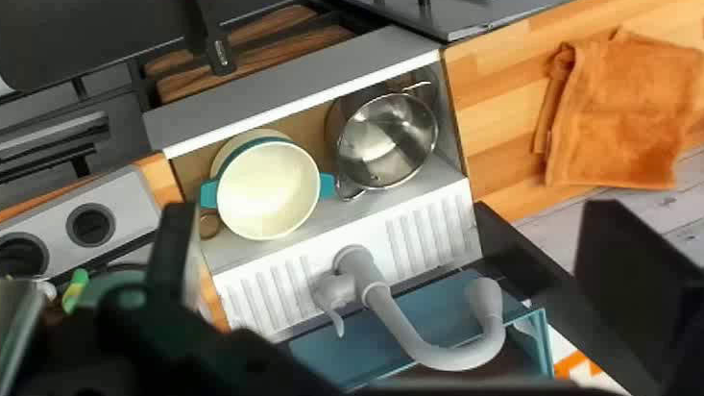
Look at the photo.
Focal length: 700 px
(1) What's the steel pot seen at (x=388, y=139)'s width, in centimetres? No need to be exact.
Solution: Approximately 14 centimetres
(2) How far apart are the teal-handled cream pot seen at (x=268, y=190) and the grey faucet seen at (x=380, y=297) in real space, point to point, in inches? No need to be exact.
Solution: Approximately 7 inches
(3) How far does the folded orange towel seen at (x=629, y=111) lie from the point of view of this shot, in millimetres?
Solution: Approximately 838 millimetres
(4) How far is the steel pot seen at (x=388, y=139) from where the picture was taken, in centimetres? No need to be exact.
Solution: Approximately 87 centimetres
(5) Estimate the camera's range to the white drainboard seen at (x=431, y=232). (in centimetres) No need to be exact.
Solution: Approximately 84 centimetres
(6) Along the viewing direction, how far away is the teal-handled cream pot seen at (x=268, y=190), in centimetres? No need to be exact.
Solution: Approximately 85 centimetres
